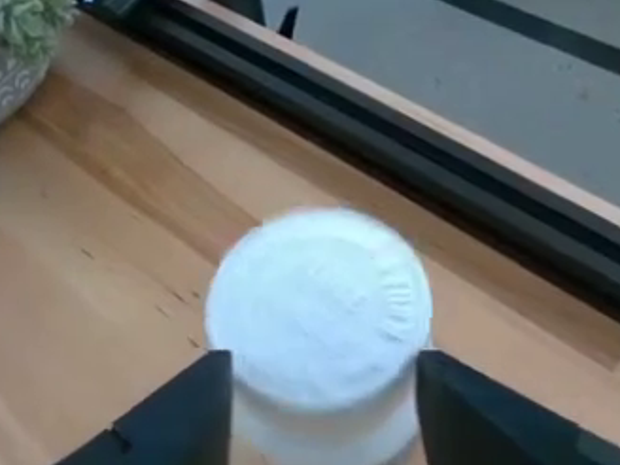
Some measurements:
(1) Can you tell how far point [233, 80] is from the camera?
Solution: 27.0 centimetres
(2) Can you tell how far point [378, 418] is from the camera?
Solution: 11.8 centimetres
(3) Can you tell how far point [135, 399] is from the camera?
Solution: 20.8 centimetres
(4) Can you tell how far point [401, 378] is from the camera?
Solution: 11.2 centimetres
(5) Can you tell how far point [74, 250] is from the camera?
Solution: 24.3 centimetres
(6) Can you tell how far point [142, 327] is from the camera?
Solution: 22.2 centimetres
